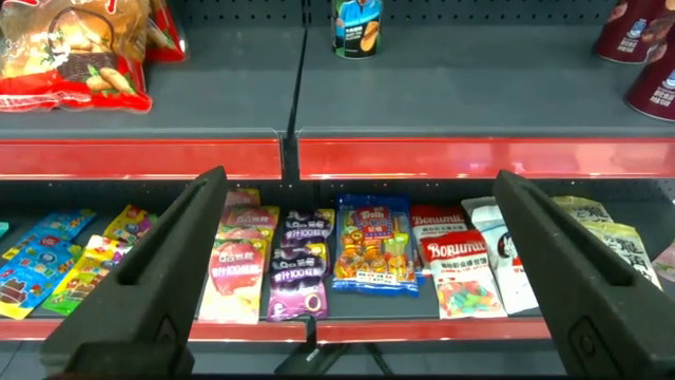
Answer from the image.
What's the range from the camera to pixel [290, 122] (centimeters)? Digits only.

34.6

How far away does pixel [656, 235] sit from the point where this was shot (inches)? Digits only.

28.9

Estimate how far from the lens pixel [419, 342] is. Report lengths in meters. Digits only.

0.941

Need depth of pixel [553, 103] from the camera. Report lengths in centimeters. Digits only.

36.2

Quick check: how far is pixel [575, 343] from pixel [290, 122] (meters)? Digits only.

0.302

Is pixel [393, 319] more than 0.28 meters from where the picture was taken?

Yep.

